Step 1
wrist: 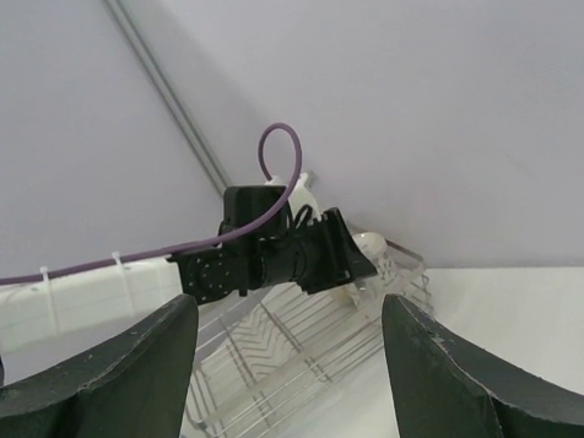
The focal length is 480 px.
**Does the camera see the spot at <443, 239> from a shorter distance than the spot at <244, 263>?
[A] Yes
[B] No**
B

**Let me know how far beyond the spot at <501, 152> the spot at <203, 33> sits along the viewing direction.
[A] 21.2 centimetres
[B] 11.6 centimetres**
A

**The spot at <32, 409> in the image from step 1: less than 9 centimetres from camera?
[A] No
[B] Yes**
B

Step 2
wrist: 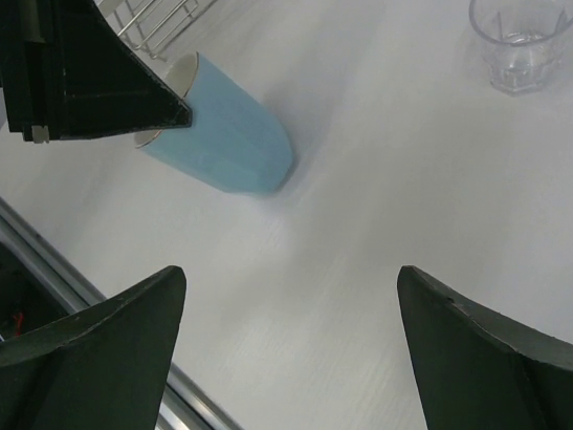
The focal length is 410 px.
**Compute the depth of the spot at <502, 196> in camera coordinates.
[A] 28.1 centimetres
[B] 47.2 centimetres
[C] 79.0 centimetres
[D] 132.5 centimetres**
A

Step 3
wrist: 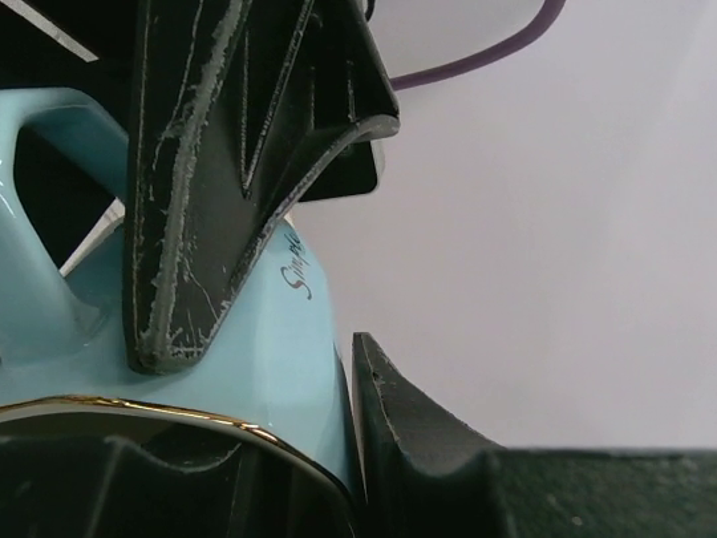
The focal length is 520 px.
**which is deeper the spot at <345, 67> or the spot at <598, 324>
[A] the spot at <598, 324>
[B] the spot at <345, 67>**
A

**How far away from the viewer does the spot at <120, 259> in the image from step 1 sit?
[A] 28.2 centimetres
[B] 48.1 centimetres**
B

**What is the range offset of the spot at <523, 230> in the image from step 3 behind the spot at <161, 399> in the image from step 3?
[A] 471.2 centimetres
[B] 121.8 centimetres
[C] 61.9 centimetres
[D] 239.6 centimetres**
C

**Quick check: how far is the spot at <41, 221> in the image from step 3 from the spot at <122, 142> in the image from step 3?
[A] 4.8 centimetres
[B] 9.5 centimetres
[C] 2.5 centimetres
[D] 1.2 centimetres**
C

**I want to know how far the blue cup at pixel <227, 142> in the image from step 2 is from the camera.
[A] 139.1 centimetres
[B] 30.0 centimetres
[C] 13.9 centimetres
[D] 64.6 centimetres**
B

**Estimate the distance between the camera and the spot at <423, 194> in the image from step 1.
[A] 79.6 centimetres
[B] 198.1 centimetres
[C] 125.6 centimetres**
A

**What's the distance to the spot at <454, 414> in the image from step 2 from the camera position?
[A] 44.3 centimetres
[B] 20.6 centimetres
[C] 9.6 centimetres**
C

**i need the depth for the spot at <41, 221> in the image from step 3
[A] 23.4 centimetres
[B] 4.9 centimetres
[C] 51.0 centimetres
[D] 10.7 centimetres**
D

